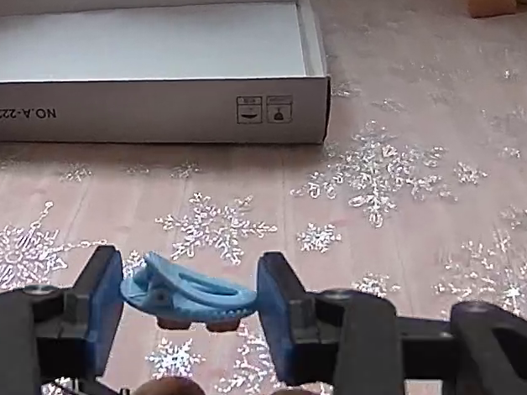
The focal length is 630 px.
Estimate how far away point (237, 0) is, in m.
0.500
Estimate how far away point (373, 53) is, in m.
0.395
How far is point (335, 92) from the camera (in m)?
0.350
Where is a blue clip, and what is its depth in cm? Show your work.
Pixel: (188, 293)
Edges: (178, 321), (196, 272)
Apparent span = √((196 - 178)² + (321 - 272)²) = 52 px
Real span ≈ 1.2 cm
Distance = focal length × real span / apparent span = 630 × 1.2 / 52 = 14.5 cm
